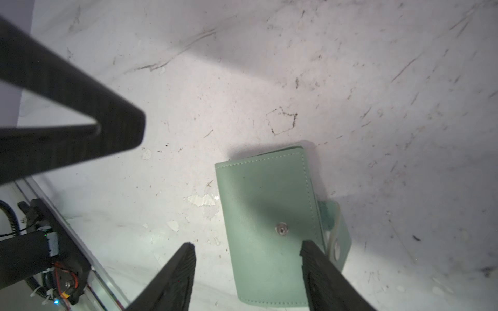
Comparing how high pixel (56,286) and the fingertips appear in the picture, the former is lower.
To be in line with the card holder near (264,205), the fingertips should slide 0.5 inches to the right.
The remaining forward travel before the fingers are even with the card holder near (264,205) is 1.3 inches.
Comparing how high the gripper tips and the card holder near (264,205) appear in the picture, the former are lower.
